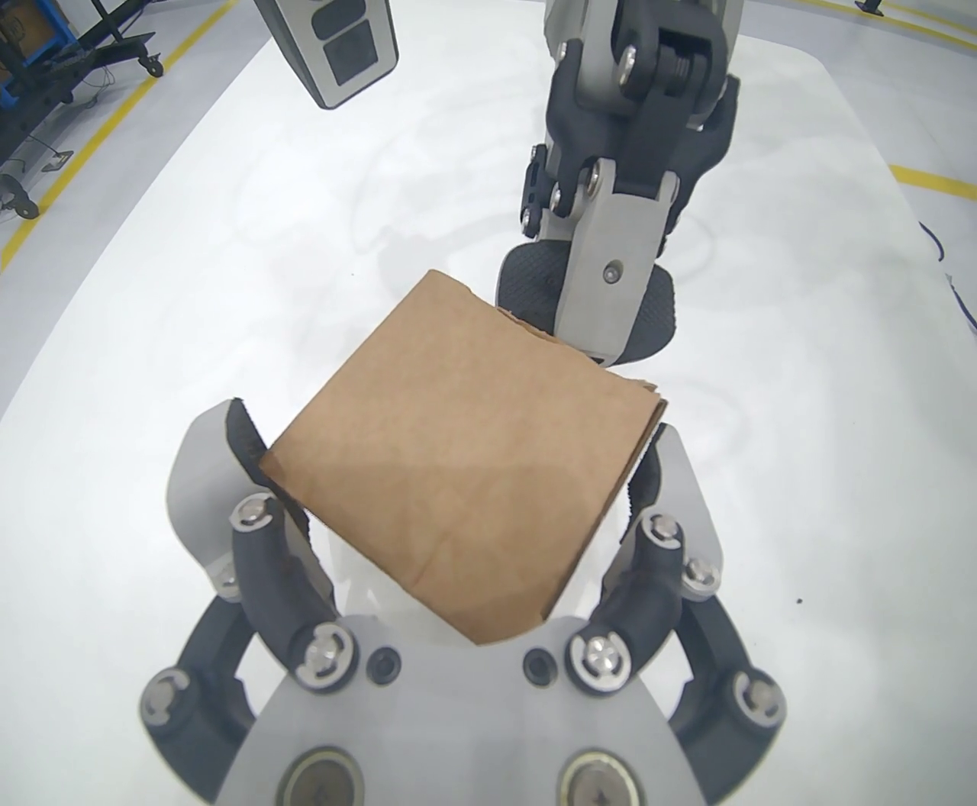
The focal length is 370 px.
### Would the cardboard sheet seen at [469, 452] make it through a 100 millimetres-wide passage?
Yep

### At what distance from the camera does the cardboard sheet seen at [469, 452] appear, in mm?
93 millimetres

